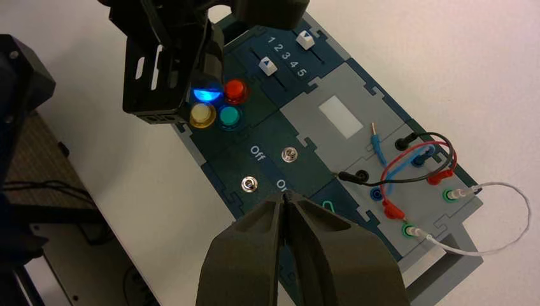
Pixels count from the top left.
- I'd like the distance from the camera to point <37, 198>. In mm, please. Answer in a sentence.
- Looking through the camera, point <37, 198> is about 1155 millimetres away.
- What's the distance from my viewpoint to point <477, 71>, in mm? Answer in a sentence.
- The z-distance from the camera to point <477, 71> is 386 millimetres.
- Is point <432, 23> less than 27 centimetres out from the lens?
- Nope.
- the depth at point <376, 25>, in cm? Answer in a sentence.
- Looking through the camera, point <376, 25> is about 42.0 centimetres away.
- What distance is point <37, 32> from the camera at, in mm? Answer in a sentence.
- The camera sees point <37, 32> at a depth of 470 millimetres.
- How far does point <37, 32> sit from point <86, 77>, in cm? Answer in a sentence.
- The estimated distance from point <37, 32> to point <86, 77> is 14.1 centimetres.
